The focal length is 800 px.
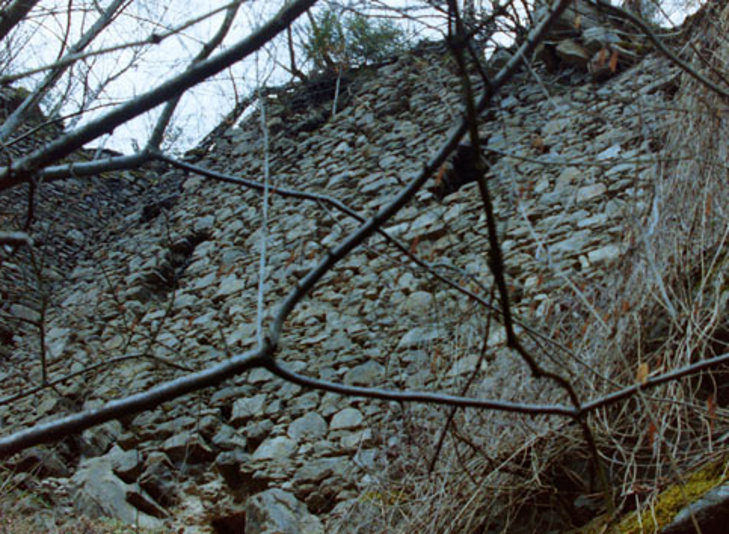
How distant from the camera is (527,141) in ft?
15.8

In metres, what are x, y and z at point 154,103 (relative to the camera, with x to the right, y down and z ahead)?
(-0.39, -0.30, 1.49)

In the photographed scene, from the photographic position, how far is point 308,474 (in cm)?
385

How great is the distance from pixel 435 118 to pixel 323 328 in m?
2.02

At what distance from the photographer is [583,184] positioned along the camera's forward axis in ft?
14.3

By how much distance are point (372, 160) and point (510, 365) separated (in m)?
3.33

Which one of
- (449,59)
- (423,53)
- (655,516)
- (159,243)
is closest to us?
(655,516)

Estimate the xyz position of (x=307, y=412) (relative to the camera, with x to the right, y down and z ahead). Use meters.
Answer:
(-0.30, 0.76, 4.24)

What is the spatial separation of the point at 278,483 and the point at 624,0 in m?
2.66

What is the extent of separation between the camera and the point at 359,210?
5.56 m

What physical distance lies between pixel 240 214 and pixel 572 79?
2924 millimetres

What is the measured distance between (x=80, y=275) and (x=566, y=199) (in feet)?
16.0

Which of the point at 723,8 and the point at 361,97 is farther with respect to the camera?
the point at 361,97

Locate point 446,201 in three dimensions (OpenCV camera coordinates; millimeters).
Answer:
(520, -419, 5036)

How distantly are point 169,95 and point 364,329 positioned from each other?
10.4 ft

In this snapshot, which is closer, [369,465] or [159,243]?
[369,465]

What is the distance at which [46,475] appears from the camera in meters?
4.76

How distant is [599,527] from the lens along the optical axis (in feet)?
7.21

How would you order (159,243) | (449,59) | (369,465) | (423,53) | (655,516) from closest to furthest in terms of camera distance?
(655,516) → (449,59) → (369,465) → (423,53) → (159,243)

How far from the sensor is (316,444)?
4.00 metres

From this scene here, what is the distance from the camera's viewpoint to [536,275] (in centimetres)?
391

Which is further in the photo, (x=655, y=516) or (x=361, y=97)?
(x=361, y=97)

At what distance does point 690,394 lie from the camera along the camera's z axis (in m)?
2.36
